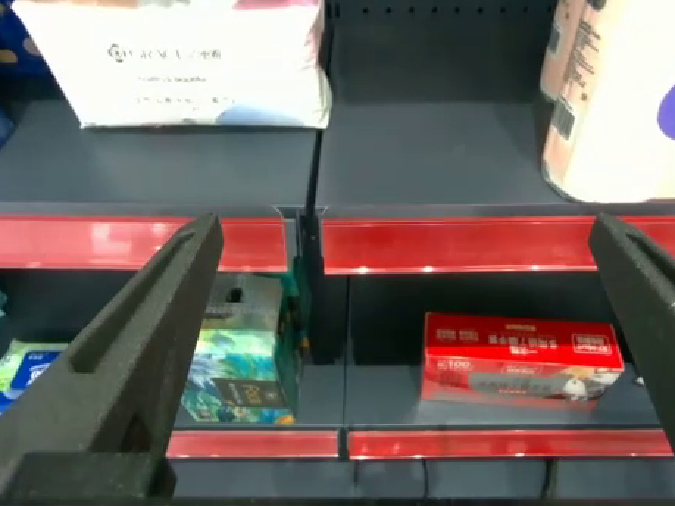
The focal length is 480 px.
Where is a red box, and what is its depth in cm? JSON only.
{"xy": [502, 361], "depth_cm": 57.7}
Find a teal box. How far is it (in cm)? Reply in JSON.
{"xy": [241, 389], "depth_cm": 54.8}
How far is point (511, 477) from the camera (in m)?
0.947
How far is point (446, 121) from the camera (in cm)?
40.1
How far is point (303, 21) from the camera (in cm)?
32.2
